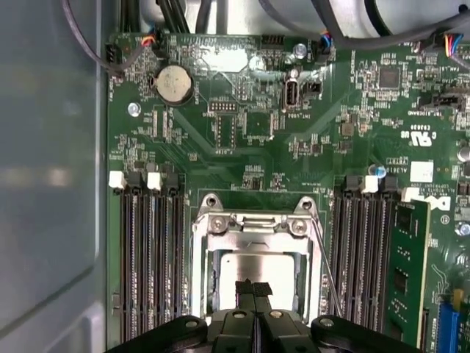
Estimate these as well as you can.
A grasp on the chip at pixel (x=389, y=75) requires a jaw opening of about 0.012 meters.
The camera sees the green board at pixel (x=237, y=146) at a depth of 0.168 meters.
